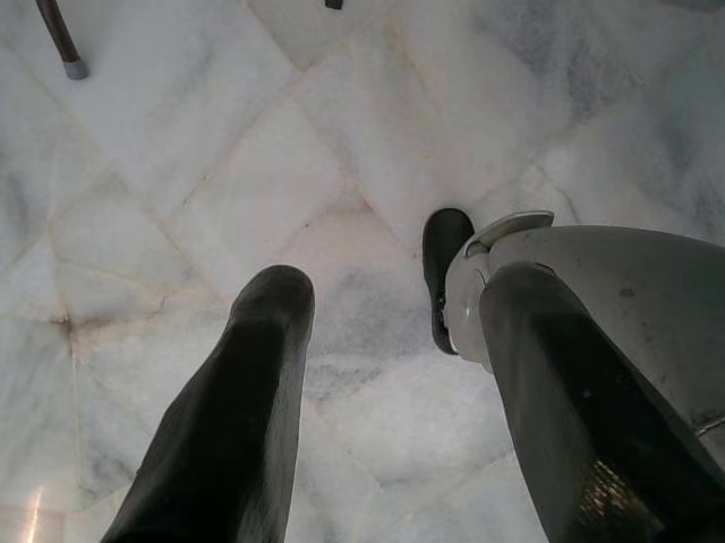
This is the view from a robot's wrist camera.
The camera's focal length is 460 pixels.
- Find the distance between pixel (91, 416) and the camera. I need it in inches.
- about 26.1 in
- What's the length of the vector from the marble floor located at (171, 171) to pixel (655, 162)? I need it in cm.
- about 61.9 cm
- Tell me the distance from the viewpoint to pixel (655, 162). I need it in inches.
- about 22.0 in
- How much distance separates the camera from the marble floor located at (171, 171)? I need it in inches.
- about 23.8 in
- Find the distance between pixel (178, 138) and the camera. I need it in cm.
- about 59.7 cm
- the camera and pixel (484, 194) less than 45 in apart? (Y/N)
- Y
